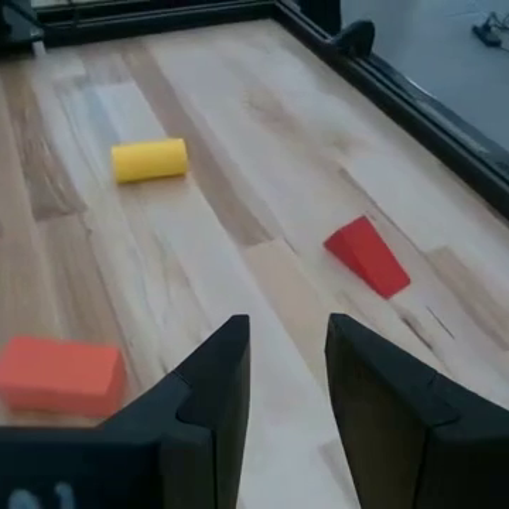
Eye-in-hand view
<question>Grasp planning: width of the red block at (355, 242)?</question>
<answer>30 mm</answer>
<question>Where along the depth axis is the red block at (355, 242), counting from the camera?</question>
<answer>331 mm</answer>
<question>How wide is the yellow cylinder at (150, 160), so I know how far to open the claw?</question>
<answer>28 mm</answer>
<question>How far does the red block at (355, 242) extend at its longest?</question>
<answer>60 mm</answer>
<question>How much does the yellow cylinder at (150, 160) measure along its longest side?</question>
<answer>58 mm</answer>
